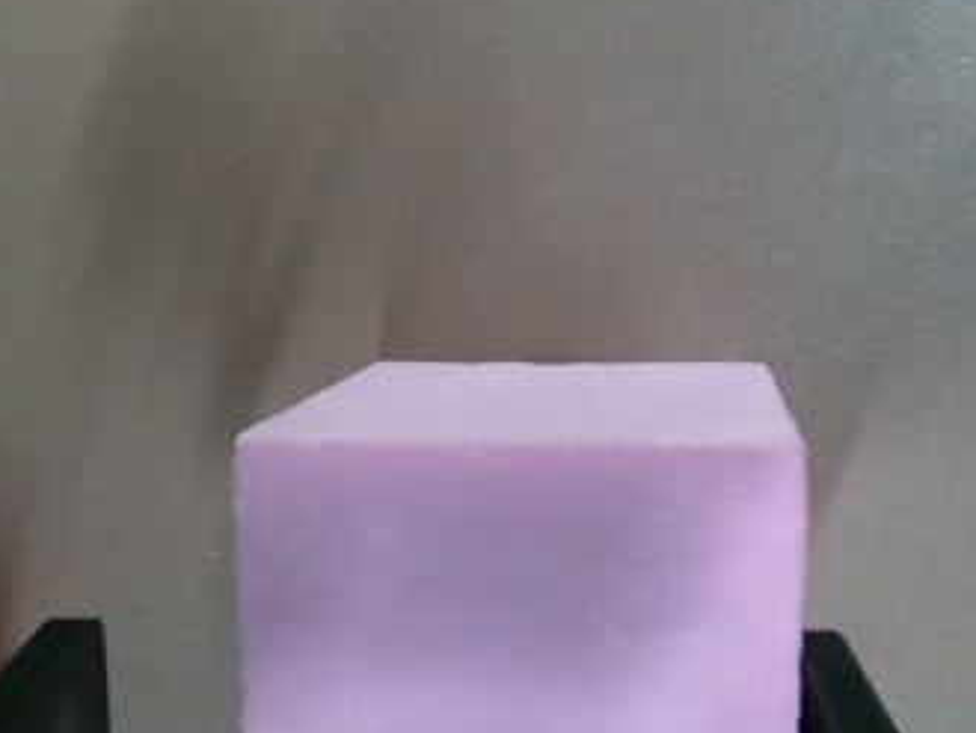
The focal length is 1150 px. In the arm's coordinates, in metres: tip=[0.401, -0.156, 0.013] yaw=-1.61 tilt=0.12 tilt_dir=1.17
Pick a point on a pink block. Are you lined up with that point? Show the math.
Pink block: at (526, 577)
Going straight down, the gripper lands at: (447, 690)
Offset right in the picture: about 0.017 m
Offset up in the picture: about 0.030 m
Picture right, in the arm's axes = (cos(yaw), sin(yaw)) = (cos(-1.61), sin(-1.61)) = (-0.039, -0.999)
Picture up, in the arm's axes = (-sin(yaw), cos(yaw)) = (0.999, -0.039)
Move = offset right * picture right + offset up * picture up = 0.017 * (-0.039, -0.999) + 0.030 * (0.999, -0.039) = (0.029, -0.018) m
New position = tip + move = (0.401, -0.156) + (0.029, -0.018) = (0.430, -0.174) m
Distance to move = sqrt(0.029^2 + (-0.018)^2) = 0.034 m
Lined up (within 0.02 m)? 0.034 >= 0.02, so no
